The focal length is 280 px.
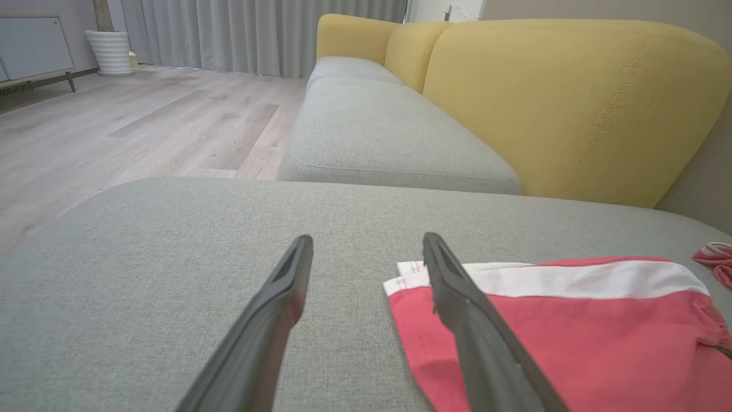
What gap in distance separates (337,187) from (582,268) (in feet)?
1.023

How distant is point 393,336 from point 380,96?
96.4 cm

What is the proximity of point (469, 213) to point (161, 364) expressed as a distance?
35.6 cm

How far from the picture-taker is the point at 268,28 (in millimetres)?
3067

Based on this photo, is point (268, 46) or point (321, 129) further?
point (268, 46)

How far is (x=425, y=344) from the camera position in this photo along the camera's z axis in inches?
7.69

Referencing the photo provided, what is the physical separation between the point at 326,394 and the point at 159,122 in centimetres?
196.6

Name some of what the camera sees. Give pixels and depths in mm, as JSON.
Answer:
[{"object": "pale wooden floor", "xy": [143, 114], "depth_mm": 1672}, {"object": "yellow backrest", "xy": [572, 103], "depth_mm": 577}]

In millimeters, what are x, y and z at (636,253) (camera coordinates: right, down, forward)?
(341, 44, 338)

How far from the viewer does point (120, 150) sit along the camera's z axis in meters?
1.239

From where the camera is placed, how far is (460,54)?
108.5cm

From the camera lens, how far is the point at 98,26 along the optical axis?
7.570 ft

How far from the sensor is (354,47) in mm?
2481

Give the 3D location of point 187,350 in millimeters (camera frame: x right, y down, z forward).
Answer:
(-121, 90, 186)

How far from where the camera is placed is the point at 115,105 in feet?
5.844

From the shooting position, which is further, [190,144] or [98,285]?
[190,144]

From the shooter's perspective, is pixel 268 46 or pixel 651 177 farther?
pixel 268 46

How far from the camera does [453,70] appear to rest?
1.136 meters
